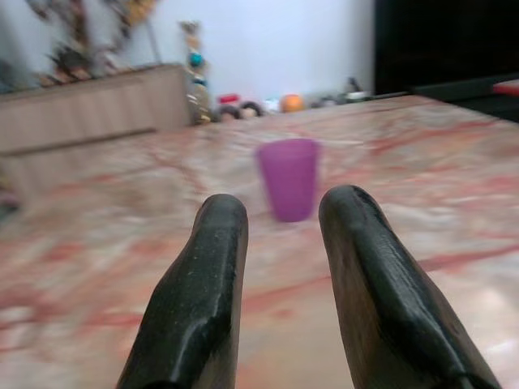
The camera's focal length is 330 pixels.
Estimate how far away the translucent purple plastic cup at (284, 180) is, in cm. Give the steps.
Physical size ≈ 6.0 cm
Endpoints: (263, 180), (316, 180)
Apparent size = 316 − 263 = 53 px
Depth = focal length × physical size ÷ apparent size = 330 × 6.0 ÷ 53 = 37.4 cm
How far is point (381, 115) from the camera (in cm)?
78.5
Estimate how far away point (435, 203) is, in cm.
37.0
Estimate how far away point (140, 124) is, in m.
1.06
